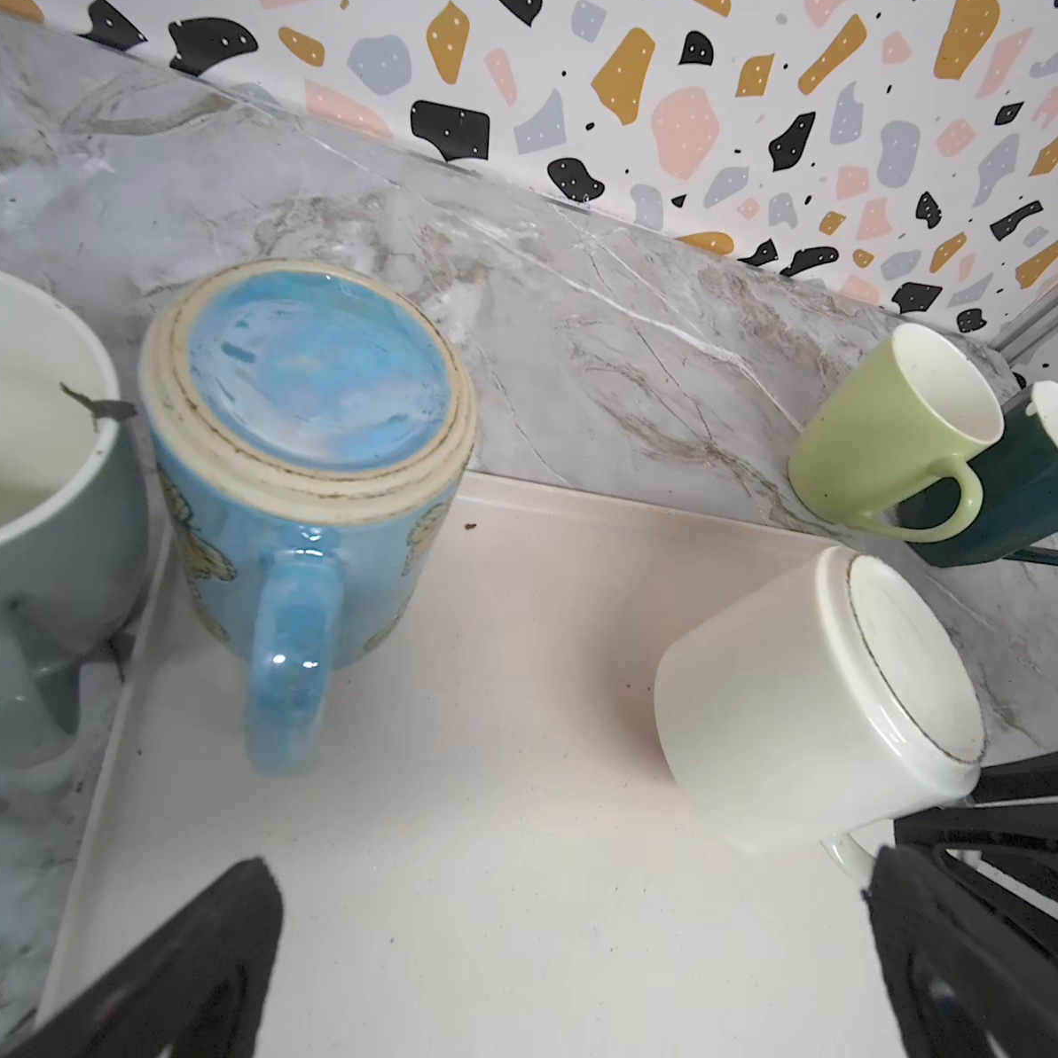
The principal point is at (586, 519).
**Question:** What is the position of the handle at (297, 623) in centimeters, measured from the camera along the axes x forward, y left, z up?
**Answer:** (14.4, 6.8, -1.7)

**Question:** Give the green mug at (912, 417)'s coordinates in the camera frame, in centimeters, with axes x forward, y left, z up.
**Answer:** (32.6, -18.2, 6.7)

